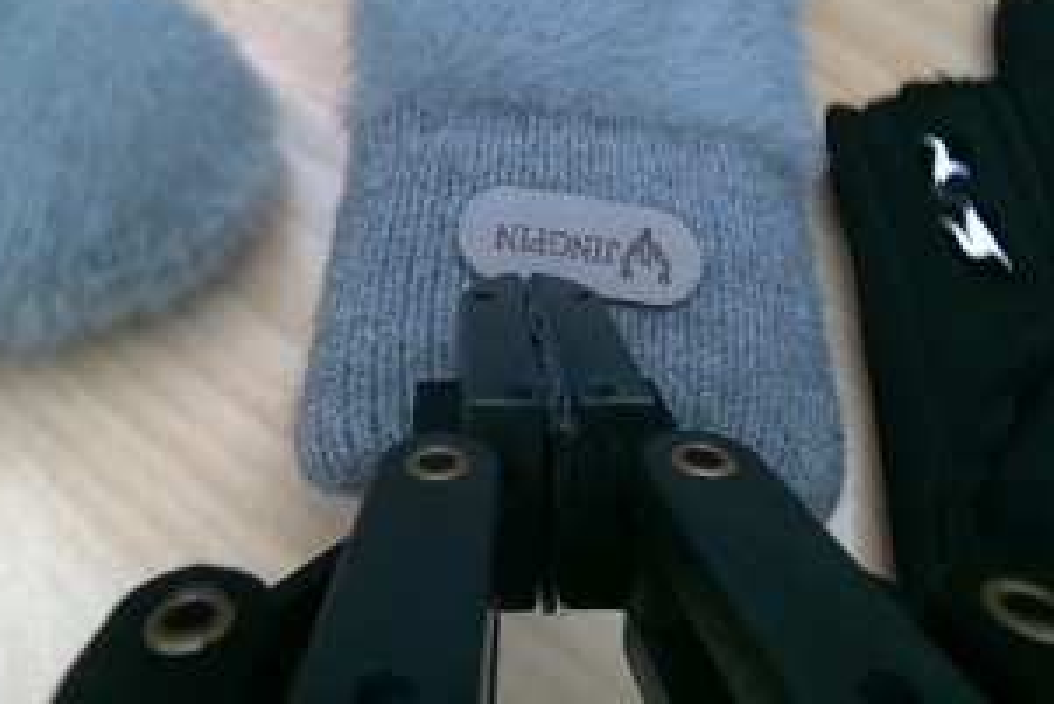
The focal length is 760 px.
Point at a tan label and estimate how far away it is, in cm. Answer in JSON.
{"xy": [579, 246], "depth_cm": 11.7}
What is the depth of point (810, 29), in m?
0.184
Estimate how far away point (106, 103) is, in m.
0.122
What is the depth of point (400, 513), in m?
0.064
